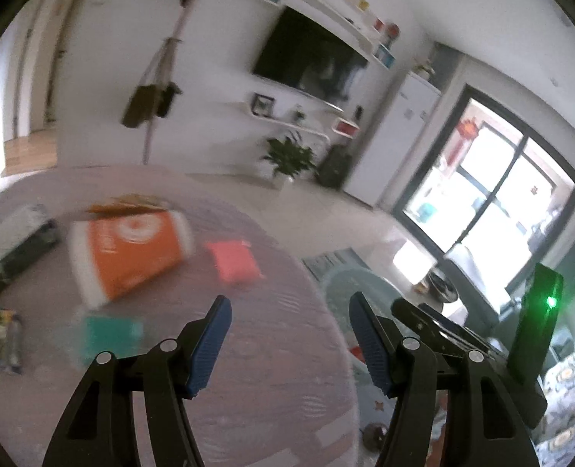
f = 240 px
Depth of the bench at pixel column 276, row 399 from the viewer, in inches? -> 6.4 in
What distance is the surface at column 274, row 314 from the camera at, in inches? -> 9.1 in
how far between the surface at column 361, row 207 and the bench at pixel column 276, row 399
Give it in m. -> 2.687 m
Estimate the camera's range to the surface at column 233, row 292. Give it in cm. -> 23.4 cm
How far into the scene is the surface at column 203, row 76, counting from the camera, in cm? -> 127.1 cm
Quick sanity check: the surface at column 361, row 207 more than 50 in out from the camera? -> Yep
